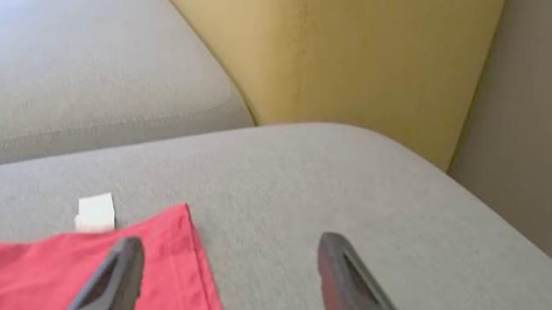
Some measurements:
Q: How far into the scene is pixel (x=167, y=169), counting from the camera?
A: 15.0 inches
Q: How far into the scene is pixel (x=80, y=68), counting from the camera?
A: 24.5 inches
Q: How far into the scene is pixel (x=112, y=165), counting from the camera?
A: 15.2 inches
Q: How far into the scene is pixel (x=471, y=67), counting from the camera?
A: 25.2 inches
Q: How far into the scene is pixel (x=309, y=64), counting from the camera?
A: 22.5 inches
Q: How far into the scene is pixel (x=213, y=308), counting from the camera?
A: 9.3 inches
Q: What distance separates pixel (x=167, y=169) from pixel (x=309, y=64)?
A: 10.5 inches
